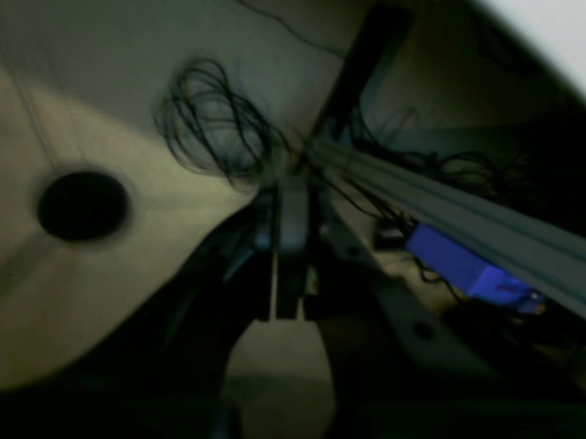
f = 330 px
Point (137, 133) appears at a camera distance of 56 cm.
Between point (6, 41) and point (223, 258), the one lying at greater depth is point (6, 41).
The camera depth at point (434, 239) is 40 cm.
Point (150, 74) has a depth from the camera of 54 cm.
From where the picture was taken, point (86, 75) is about 52 cm away.
In this image, the depth of point (146, 99) is roughly 55 cm.
